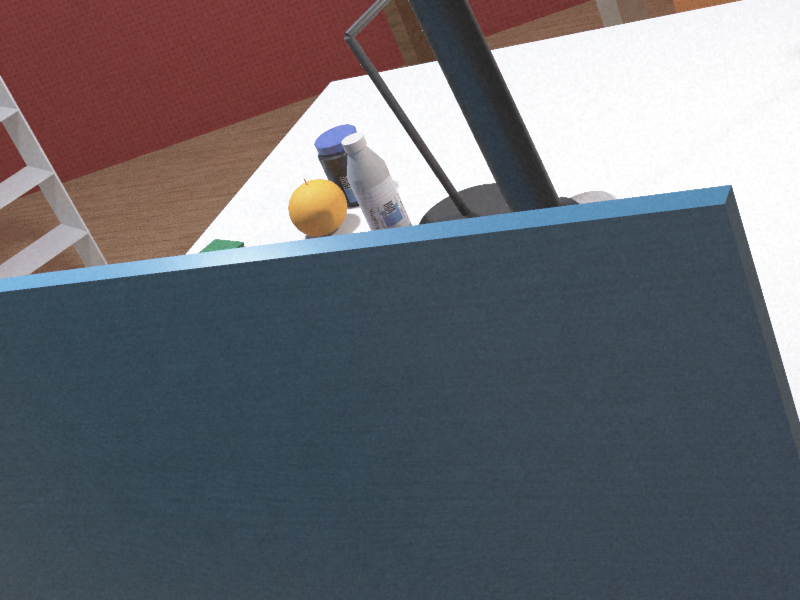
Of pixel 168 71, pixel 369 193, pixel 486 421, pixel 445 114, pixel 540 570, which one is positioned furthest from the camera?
pixel 168 71

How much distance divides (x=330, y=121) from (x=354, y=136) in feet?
1.692

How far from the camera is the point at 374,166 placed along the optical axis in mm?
1713

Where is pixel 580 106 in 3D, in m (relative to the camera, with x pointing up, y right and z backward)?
(0.274, 0.256, -1.908)

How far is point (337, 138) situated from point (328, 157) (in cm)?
2.9

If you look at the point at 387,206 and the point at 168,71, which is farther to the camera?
the point at 168,71

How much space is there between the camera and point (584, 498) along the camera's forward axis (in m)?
0.915

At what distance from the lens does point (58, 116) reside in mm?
4932

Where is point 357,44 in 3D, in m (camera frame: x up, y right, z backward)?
(0.298, -0.050, -1.572)

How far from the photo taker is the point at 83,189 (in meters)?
4.931

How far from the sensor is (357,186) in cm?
172.2

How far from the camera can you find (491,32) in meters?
4.683

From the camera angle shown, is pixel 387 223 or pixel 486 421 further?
pixel 387 223

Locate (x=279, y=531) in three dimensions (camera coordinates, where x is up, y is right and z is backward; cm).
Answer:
(-18.4, -9.6, -106.9)

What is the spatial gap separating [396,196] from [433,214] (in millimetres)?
55

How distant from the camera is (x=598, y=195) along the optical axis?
1.599m

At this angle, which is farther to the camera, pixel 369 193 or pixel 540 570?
pixel 369 193

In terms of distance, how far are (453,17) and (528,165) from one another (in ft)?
0.495

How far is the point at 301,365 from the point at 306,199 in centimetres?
90.5

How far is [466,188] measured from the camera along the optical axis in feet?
5.856

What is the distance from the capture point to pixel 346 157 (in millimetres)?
1865

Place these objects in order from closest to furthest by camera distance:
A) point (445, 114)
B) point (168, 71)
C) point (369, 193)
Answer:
point (369, 193) < point (445, 114) < point (168, 71)

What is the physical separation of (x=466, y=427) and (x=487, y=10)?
3.888m
